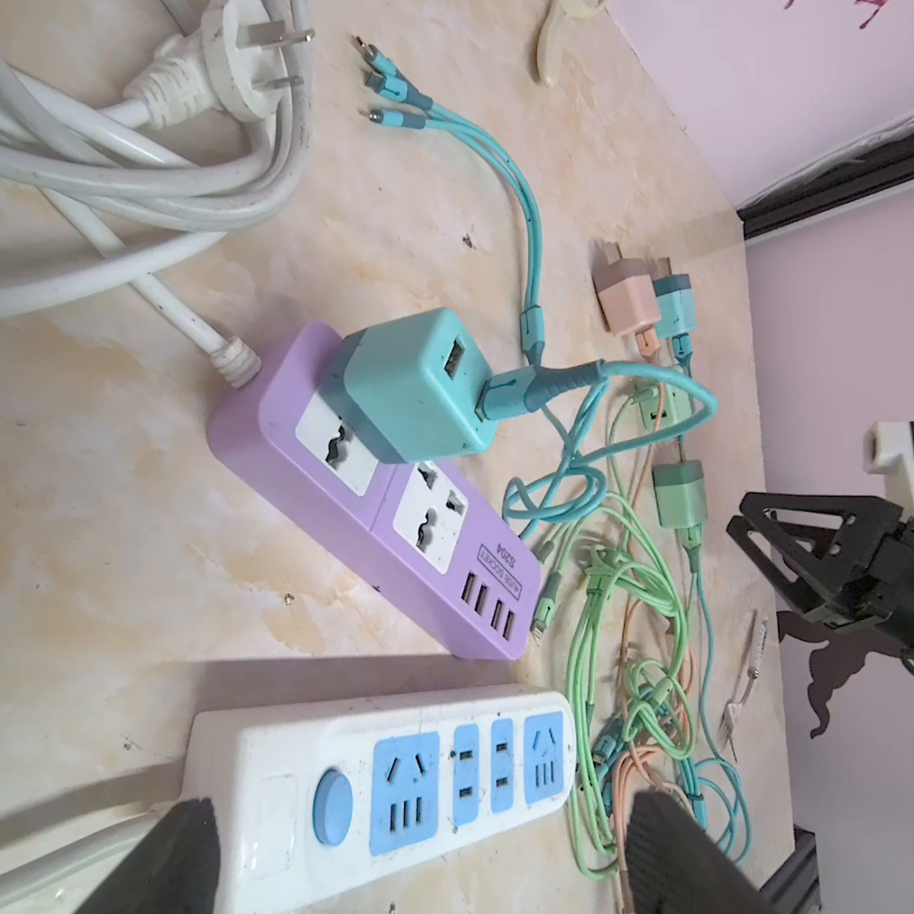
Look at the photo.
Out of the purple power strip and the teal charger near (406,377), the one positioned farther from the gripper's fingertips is the purple power strip.
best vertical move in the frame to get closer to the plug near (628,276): up
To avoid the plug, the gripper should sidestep left.
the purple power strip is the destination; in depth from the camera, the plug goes closer
